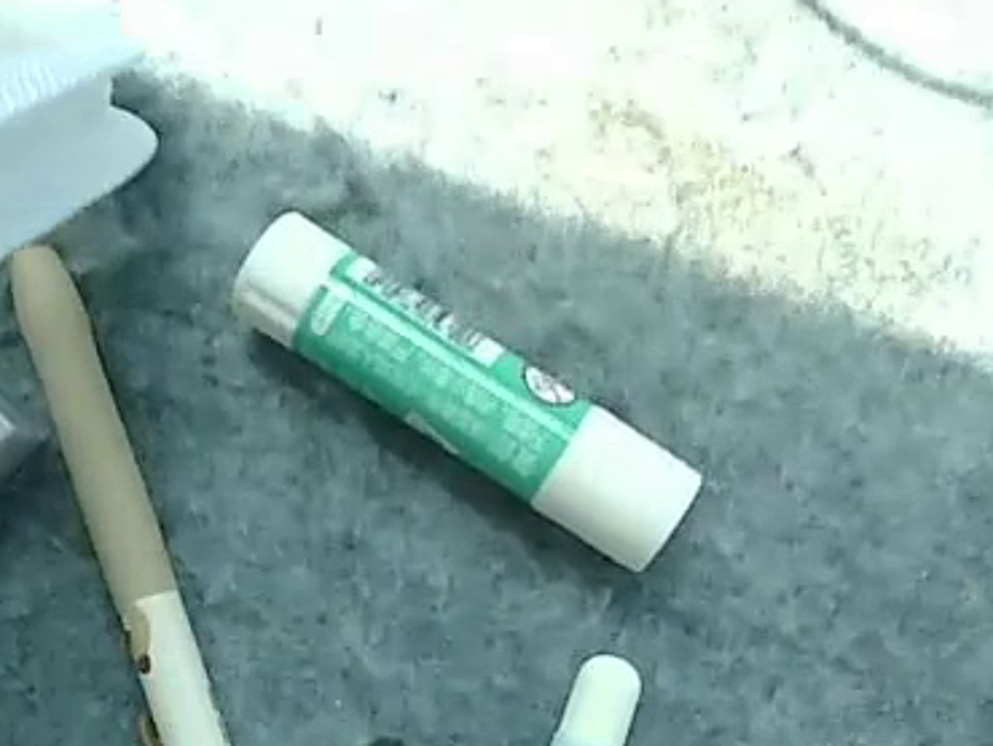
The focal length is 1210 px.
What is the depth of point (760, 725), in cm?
20.7
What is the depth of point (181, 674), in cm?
19.9
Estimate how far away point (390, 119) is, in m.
0.211
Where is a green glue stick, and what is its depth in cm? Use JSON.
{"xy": [556, 449], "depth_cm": 19.1}
